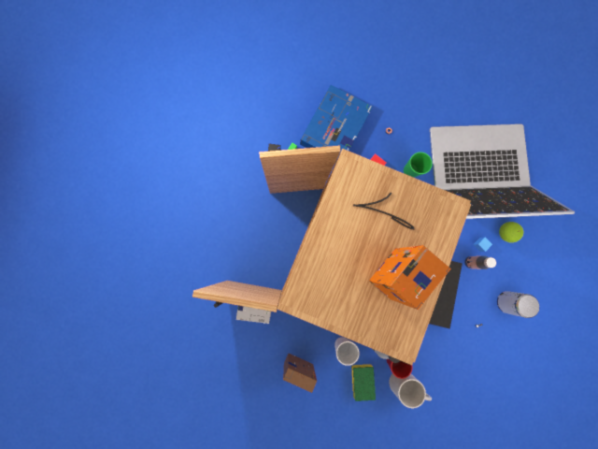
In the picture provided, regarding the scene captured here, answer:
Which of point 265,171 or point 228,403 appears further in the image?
point 228,403

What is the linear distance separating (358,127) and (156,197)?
2.391ft

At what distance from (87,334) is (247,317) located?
0.525 meters

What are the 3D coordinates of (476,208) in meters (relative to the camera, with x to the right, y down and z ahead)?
(0.546, -0.050, 1.072)

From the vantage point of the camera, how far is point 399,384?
1.061 meters

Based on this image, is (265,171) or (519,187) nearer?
(265,171)

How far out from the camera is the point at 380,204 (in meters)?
0.785

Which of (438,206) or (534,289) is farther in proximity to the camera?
(534,289)

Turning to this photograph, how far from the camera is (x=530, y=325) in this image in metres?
1.180

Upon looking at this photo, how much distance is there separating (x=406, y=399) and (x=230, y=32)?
1.393 metres

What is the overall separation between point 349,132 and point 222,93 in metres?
0.473

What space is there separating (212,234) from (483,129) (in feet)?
3.350

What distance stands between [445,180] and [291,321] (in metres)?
0.720

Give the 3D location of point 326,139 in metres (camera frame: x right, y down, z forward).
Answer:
(0.093, -0.285, 1.172)

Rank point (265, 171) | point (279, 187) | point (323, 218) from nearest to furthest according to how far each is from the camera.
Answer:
1. point (323, 218)
2. point (265, 171)
3. point (279, 187)

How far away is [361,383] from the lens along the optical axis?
1112 millimetres

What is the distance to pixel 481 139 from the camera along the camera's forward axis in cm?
123.2

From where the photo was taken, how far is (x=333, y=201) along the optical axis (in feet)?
2.568

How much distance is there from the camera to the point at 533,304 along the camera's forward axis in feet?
3.536

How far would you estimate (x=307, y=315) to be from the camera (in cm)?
75.4

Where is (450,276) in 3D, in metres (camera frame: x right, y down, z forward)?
(0.507, 0.173, 1.162)

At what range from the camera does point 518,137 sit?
1237mm

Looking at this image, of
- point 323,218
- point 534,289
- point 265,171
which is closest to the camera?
point 323,218
